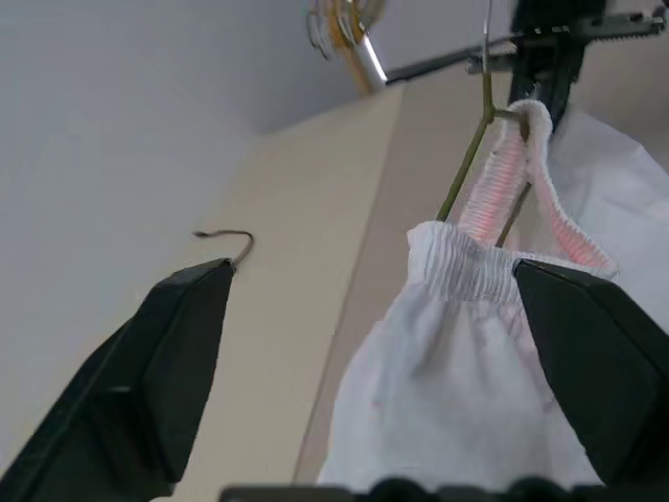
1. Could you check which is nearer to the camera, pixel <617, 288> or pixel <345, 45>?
Pixel <617, 288>.
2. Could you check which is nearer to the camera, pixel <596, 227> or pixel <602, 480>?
Pixel <602, 480>.
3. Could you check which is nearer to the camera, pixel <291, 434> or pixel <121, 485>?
Pixel <121, 485>.
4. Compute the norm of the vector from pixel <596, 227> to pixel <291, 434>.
296 millimeters.
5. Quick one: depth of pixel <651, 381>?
63 millimeters.
